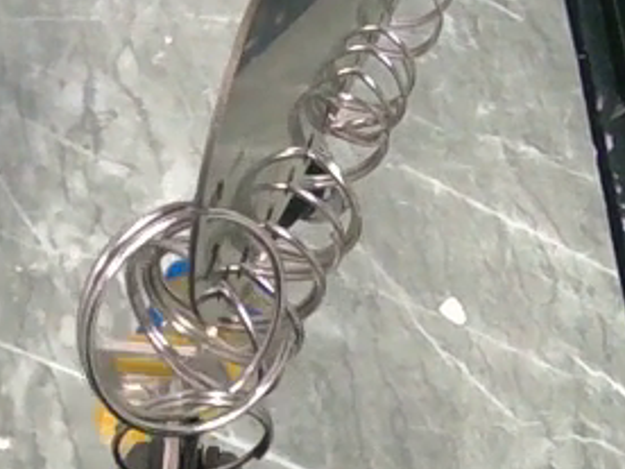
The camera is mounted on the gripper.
Query: Give the range difference of the spot at column 519, row 112 relative to the spot at column 39, row 57.
Result: Close to 2.5 in.
Query: Camera distance of the spot at column 585, row 363?
Result: 14.0 in, roughly.
Query: Check if the spot at column 574, row 288 is closer to camera than the spot at column 311, row 354.
Result: no
Query: Checking: how far is the spot at column 442, row 75 from my camera right now?
Result: It's 15.7 in away.
Query: depth from camera for the spot at column 526, row 66
Result: The spot at column 526, row 66 sits about 16.4 in away.
Query: Any idea how far the spot at column 574, row 288 is from the spot at column 526, row 66?
Result: Around 3.9 in, point to point.
Query: Please give distance of the spot at column 519, row 112 from the spot at column 39, row 57.
Result: That's roughly 7.4 in.
